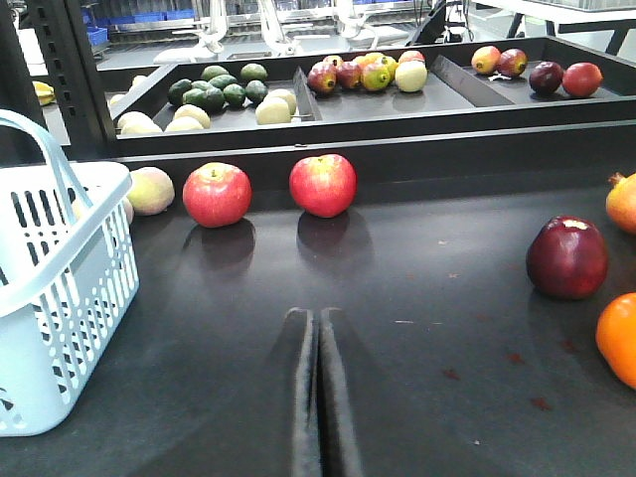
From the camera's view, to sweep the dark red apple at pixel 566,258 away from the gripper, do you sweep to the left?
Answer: no
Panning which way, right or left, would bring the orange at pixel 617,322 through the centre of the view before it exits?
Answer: right
